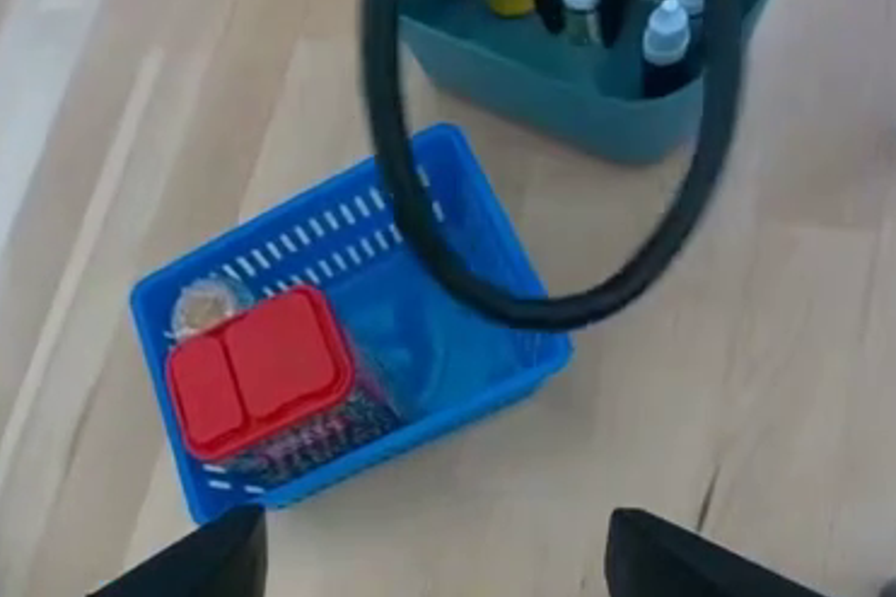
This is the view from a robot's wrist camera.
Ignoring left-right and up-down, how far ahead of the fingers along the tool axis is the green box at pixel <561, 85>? About 22.5 centimetres.
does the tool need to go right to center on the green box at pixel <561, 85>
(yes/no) Yes
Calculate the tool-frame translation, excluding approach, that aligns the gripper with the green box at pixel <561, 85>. Right: 6.5 centimetres, up: 6.8 centimetres.
